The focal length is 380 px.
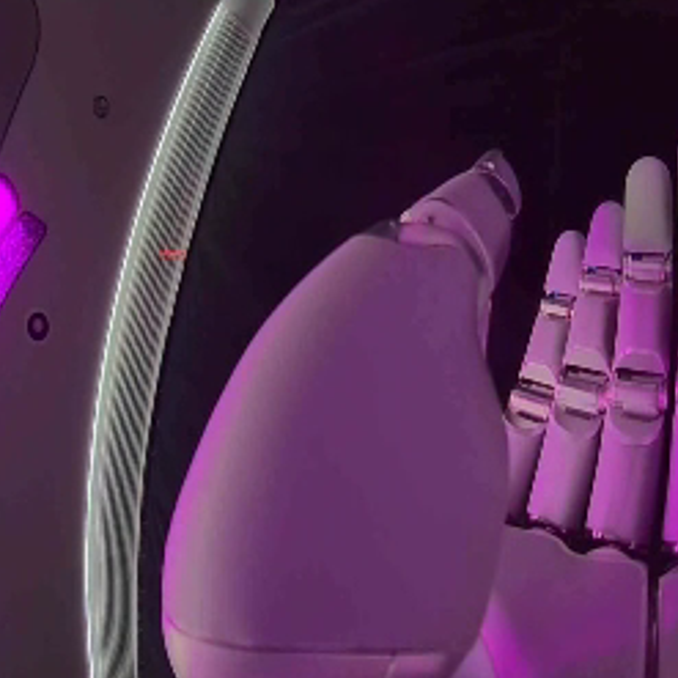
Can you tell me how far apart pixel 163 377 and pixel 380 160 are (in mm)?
1164

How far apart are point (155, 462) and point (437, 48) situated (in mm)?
1564

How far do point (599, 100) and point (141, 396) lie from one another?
5.623 feet

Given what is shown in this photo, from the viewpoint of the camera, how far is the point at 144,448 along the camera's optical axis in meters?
1.46

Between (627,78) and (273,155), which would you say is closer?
(627,78)

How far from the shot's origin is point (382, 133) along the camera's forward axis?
0.85 meters

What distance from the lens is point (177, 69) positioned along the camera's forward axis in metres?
1.58

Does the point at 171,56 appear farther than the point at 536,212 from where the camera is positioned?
Yes

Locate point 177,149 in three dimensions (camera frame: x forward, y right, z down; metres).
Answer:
(1.568, -0.764, -0.651)

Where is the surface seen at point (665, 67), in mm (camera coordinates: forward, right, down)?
(412, 558, -400)

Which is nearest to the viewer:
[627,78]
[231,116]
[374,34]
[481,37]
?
[627,78]

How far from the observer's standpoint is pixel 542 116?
1.889ft

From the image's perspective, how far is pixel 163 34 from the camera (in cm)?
146.1

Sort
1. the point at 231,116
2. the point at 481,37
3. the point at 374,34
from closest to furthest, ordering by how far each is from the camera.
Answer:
1. the point at 481,37
2. the point at 374,34
3. the point at 231,116

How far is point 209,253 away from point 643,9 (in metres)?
1.45

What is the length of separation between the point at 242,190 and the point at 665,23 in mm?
1290

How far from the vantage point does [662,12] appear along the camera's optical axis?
41.1 cm

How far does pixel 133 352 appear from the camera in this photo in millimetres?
1508

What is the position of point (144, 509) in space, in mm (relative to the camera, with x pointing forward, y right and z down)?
(1517, -877, 583)

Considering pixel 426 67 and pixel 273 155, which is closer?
pixel 426 67

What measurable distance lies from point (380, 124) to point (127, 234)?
4.066 ft

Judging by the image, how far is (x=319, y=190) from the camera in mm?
987

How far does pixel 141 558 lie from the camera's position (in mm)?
1426
